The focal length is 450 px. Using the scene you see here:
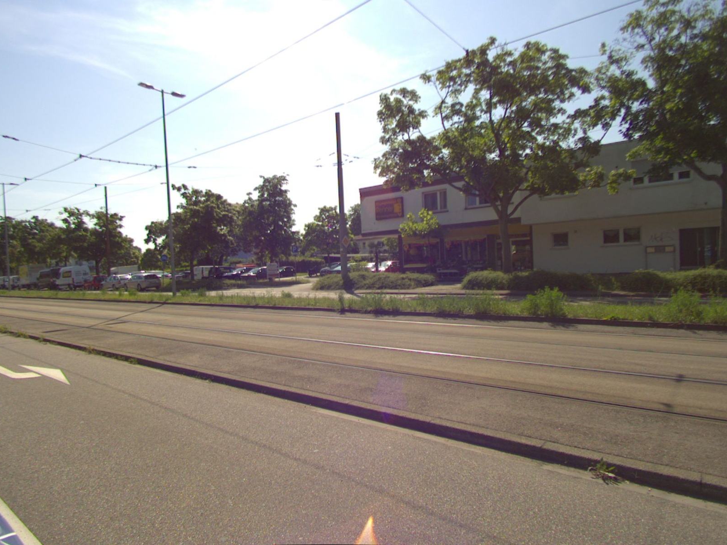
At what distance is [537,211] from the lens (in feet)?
89.2

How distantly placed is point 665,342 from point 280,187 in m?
35.7

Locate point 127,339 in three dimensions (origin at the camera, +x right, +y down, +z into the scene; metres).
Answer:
(-5.68, 1.56, 10.53)

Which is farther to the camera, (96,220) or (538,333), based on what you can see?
(96,220)

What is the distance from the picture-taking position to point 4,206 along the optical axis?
39.8 m

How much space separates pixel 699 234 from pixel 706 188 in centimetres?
319

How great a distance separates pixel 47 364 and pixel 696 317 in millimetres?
12009

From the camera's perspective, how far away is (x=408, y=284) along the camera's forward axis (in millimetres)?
24105

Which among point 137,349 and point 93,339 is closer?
point 137,349

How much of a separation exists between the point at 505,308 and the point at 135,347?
27.5 ft

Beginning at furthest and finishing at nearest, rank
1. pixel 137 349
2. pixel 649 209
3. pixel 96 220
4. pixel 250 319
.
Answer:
pixel 96 220 → pixel 649 209 → pixel 250 319 → pixel 137 349

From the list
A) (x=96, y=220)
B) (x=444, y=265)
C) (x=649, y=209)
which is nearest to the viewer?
(x=649, y=209)

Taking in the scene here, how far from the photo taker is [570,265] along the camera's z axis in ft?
92.3

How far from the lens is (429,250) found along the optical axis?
34339 millimetres

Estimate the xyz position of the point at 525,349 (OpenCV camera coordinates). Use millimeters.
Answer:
(2581, 1198, 7504)

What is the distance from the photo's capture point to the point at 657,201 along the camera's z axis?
23.8 m

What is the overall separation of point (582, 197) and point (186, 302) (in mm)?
21370

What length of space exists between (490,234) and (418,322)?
2128 centimetres

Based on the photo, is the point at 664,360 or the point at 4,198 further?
the point at 4,198

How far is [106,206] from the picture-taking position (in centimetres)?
4837

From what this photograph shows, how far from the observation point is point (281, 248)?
41.1 meters

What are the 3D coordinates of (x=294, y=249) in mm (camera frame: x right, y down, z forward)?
(-6248, -2022, 40493)

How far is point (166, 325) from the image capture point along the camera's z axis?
12863 millimetres
